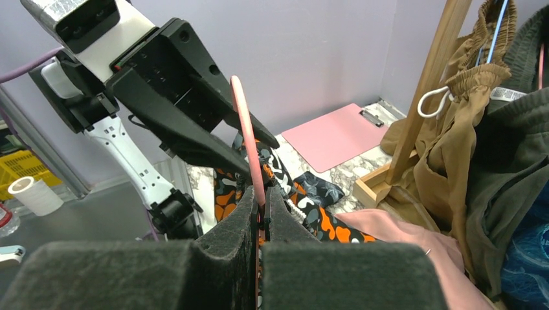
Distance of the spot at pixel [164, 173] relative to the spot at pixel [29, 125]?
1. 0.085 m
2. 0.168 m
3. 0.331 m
3. 0.331 m
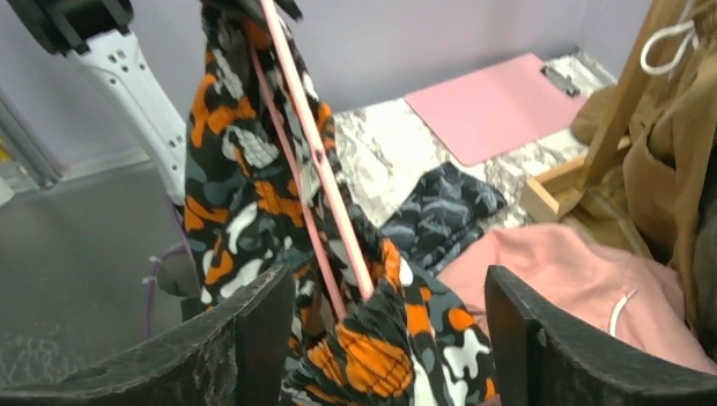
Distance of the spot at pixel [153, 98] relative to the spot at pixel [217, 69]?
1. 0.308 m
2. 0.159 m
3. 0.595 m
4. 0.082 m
1. 0.308 m
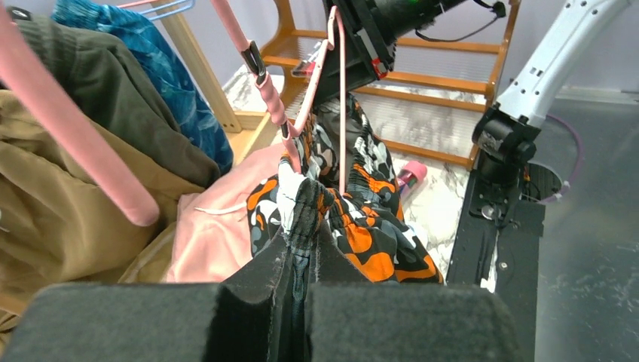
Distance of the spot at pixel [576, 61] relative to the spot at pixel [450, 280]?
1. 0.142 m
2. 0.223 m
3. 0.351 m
3. 0.351 m
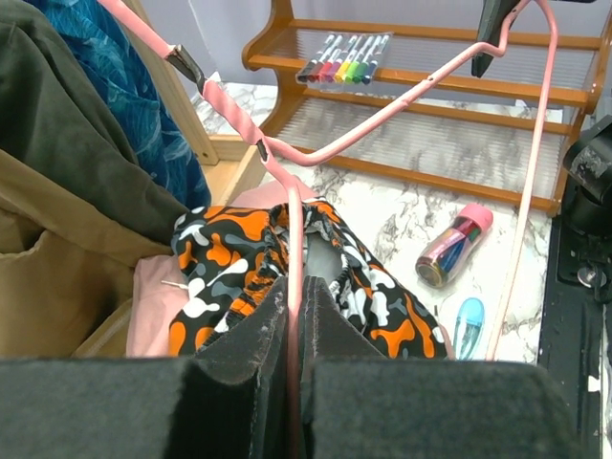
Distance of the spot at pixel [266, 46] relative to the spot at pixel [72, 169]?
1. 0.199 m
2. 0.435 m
2. 0.435 m
